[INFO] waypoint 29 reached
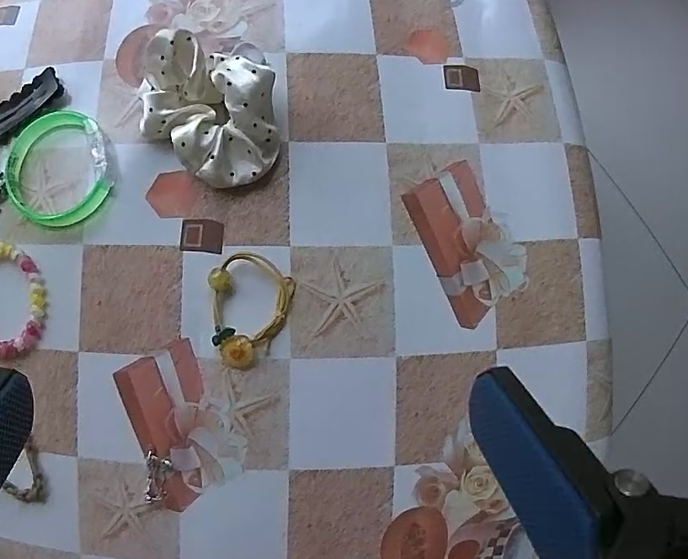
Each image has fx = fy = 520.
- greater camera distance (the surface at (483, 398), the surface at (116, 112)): the surface at (116, 112)
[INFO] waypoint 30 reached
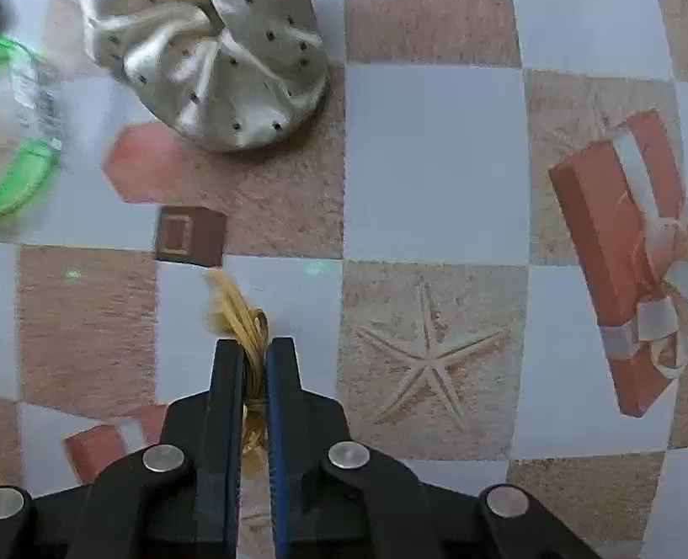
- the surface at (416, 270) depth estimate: 173 millimetres
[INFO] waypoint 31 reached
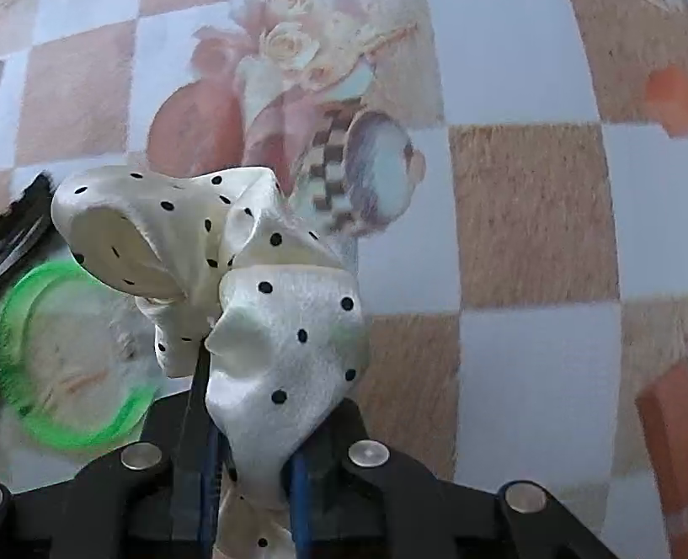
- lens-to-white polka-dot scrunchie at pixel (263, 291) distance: 90 millimetres
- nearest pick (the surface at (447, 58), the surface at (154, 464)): the surface at (154, 464)
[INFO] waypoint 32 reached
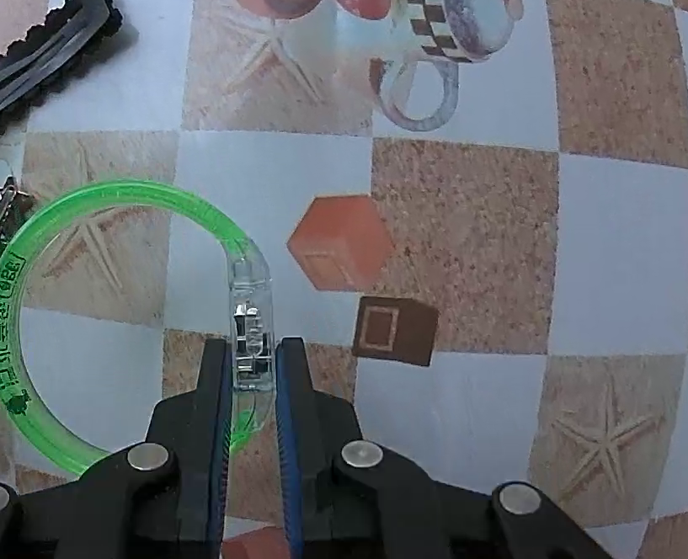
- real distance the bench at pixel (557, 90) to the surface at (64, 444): 187 millimetres
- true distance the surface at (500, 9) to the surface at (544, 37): 18 millimetres
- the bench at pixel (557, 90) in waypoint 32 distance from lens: 160 millimetres
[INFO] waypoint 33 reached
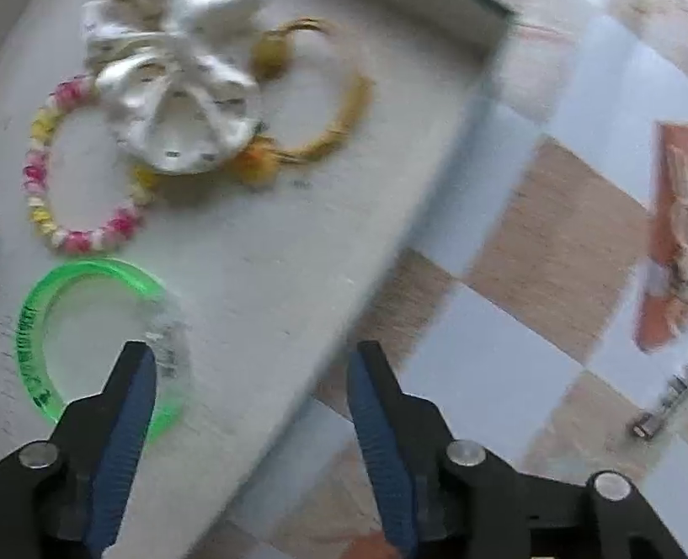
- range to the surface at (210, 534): 200 millimetres
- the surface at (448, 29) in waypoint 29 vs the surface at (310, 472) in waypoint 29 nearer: the surface at (310, 472) in waypoint 29
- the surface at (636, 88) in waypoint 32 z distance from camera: 160 millimetres
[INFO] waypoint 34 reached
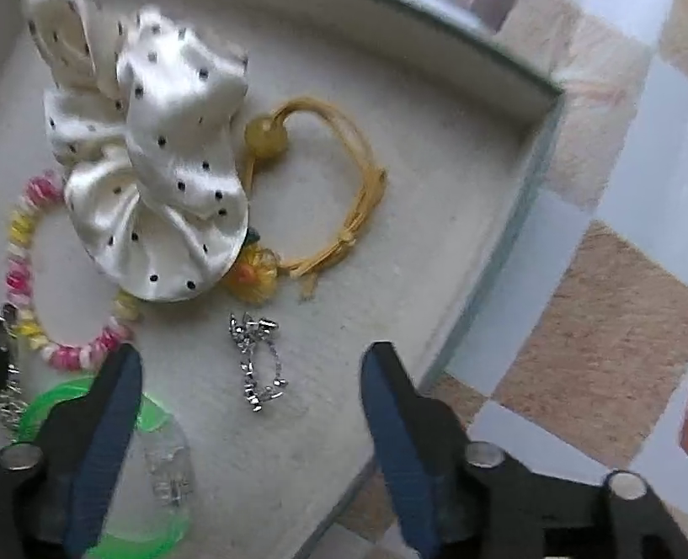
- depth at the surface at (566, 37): 152 millimetres
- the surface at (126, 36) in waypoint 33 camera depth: 162 millimetres
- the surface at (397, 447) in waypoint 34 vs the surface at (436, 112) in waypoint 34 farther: the surface at (436, 112) in waypoint 34
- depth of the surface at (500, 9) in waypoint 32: 159 millimetres
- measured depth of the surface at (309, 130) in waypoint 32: 162 millimetres
